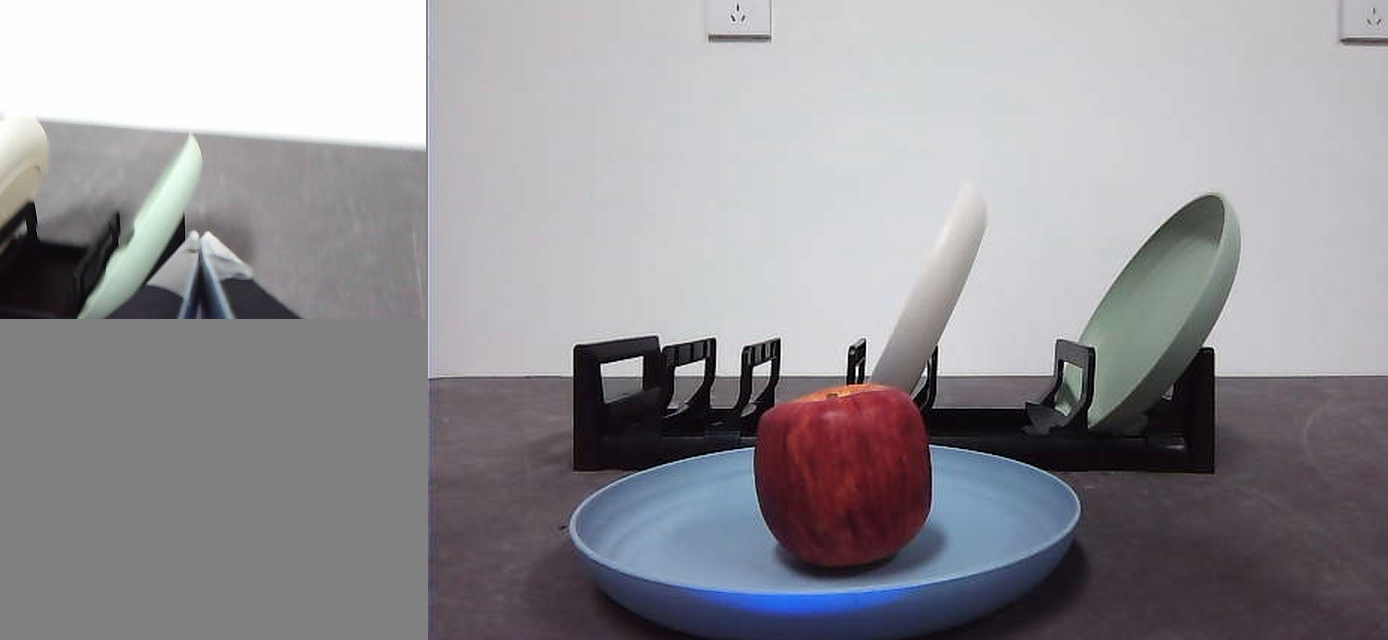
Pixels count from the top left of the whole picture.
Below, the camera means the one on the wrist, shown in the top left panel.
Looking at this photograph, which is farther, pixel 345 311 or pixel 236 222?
pixel 236 222

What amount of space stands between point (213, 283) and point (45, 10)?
80.9 centimetres

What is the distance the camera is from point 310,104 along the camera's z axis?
777mm

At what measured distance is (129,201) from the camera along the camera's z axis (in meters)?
0.601

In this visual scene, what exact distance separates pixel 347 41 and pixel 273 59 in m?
0.126

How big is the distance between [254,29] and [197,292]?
0.681 meters

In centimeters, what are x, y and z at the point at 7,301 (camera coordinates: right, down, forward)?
(-20.9, 14.5, 42.0)

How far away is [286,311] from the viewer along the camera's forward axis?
8.7cm

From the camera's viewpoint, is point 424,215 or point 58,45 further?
point 58,45

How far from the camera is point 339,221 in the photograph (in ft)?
1.850

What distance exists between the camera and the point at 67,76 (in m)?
0.827

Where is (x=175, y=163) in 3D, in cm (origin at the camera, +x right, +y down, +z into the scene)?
(-3.0, 0.3, 32.8)

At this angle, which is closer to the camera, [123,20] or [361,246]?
[361,246]

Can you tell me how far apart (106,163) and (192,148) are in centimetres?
38.6

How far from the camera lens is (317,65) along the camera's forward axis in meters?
0.746

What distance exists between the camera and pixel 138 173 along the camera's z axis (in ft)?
2.208

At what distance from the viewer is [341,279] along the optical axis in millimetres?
465
